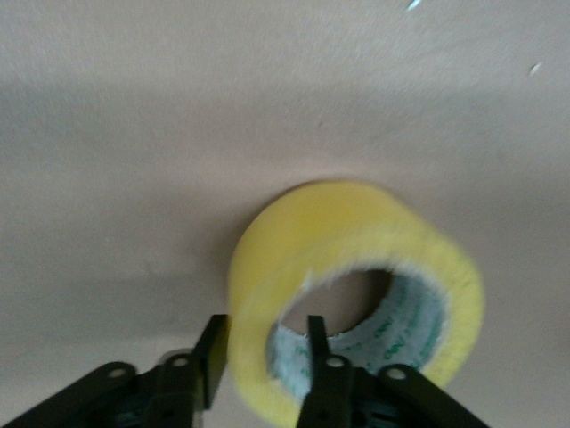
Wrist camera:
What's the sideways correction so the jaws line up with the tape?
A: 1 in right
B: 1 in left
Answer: A
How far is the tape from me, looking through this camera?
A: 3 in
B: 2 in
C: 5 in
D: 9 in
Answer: C
